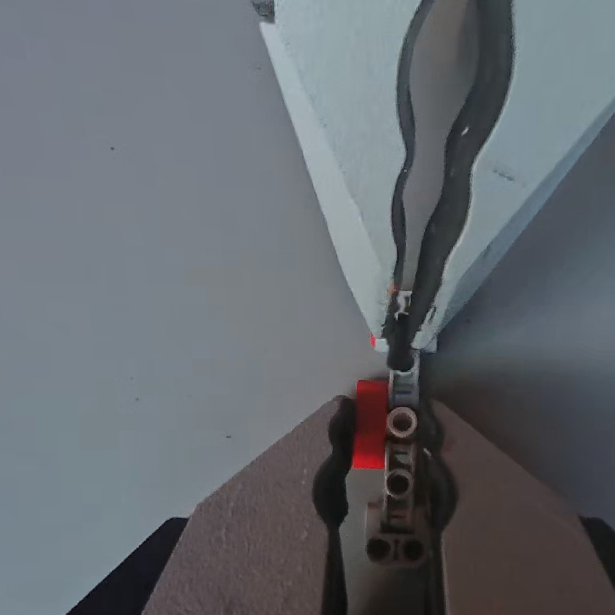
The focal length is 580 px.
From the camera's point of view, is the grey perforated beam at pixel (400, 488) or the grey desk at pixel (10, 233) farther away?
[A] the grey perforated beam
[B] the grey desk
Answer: B
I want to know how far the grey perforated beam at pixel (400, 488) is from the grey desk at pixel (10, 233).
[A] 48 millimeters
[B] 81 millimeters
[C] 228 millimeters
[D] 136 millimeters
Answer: D
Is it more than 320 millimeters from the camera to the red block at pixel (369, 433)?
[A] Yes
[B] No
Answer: B
